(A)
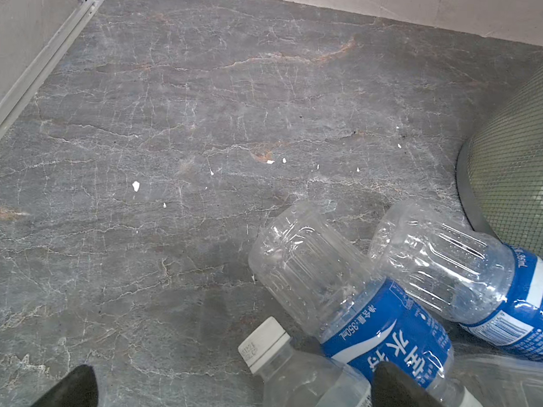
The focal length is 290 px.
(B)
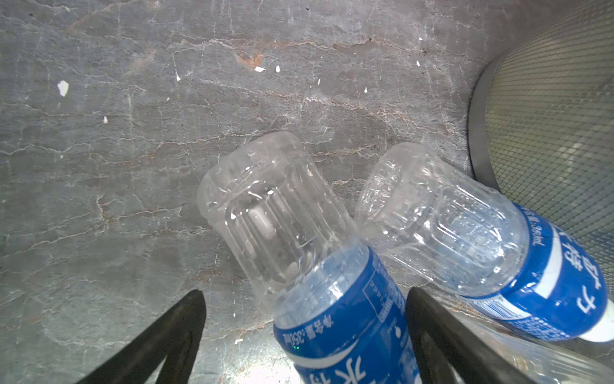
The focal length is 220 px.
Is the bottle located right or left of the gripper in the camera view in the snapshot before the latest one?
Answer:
right
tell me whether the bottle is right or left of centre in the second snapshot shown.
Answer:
right
